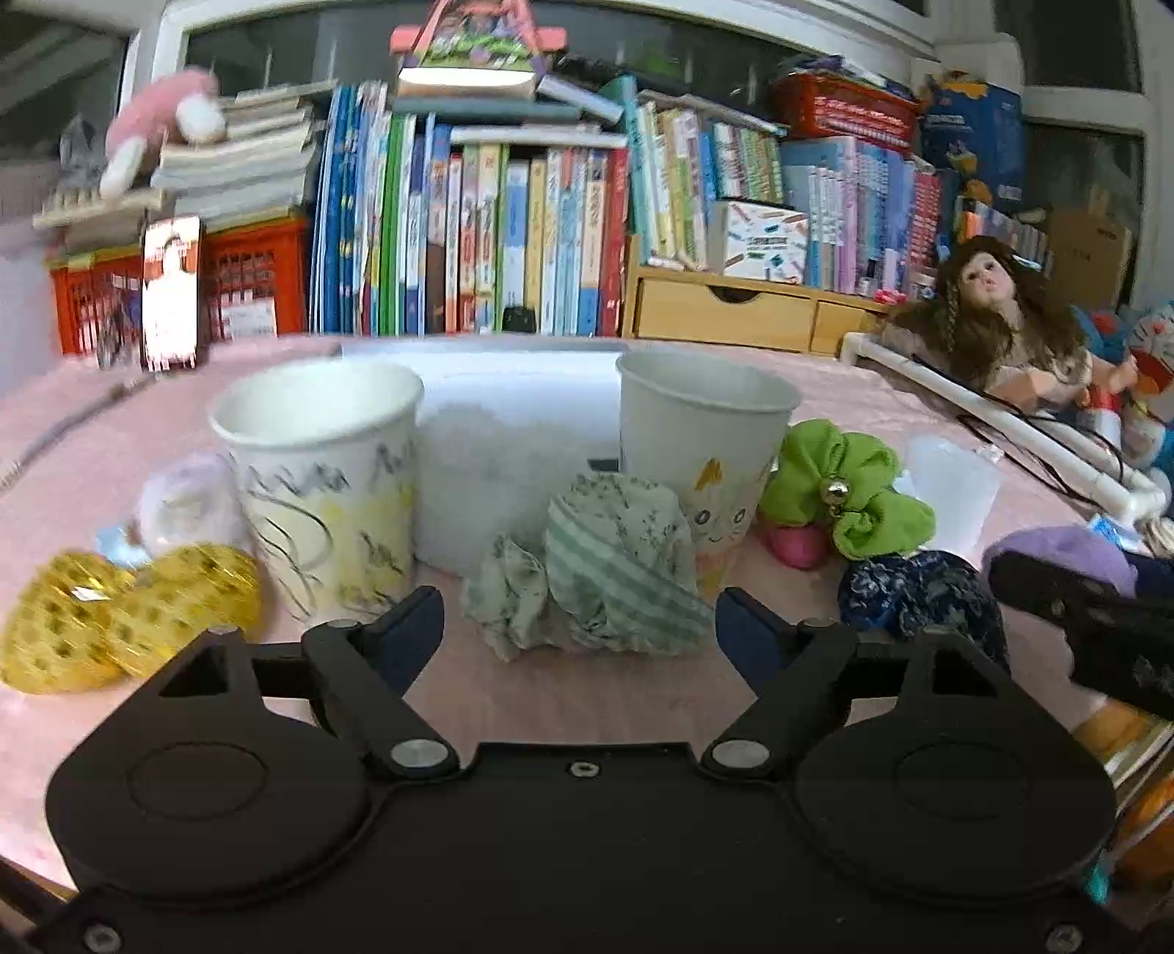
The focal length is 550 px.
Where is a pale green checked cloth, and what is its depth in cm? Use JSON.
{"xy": [621, 571], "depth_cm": 16.5}
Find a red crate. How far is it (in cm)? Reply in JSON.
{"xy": [817, 104], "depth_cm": 59.1}
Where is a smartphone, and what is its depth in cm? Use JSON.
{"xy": [173, 339], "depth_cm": 43.7}
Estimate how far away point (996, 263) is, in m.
0.46
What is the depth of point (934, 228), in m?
0.65
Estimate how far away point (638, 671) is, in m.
0.19
